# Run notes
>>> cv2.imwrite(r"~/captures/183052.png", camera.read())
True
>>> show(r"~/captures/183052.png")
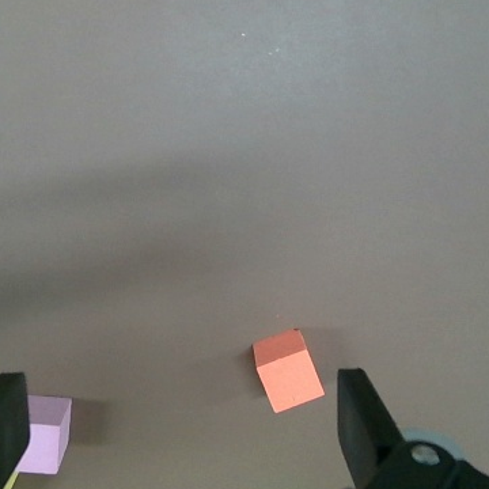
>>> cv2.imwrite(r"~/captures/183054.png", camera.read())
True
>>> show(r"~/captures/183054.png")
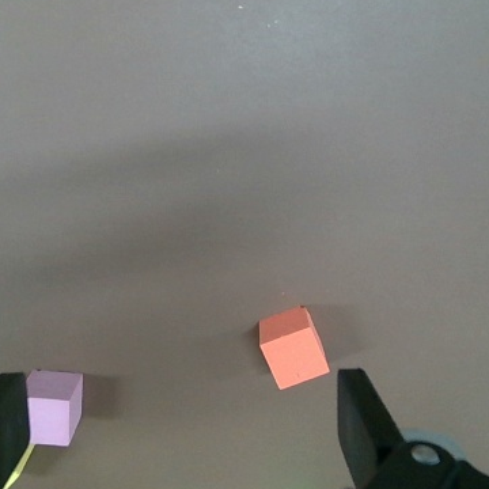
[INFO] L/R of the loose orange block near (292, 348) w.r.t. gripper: right
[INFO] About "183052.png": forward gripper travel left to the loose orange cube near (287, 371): 395 millimetres
